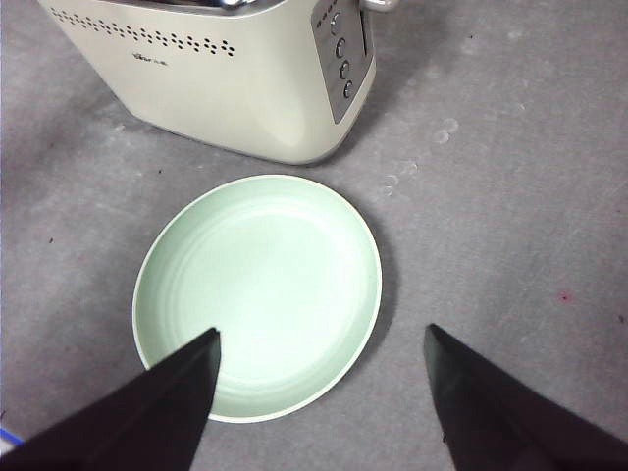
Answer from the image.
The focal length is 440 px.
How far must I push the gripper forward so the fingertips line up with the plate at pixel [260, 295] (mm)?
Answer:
213 mm
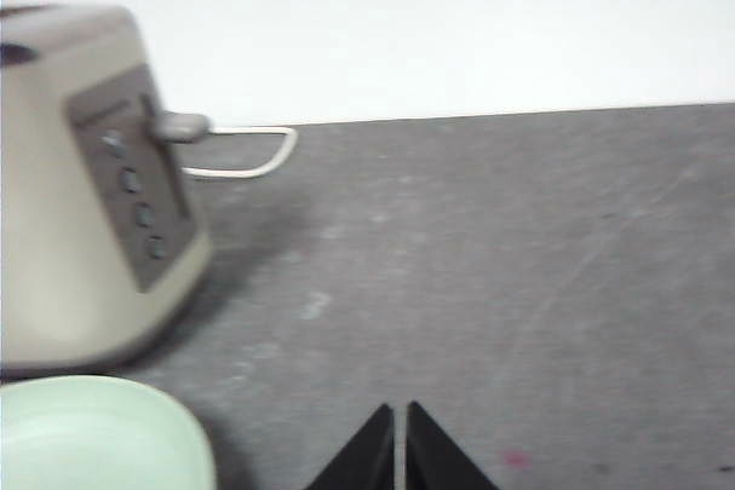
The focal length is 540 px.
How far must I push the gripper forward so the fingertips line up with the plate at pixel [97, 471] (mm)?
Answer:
106 mm
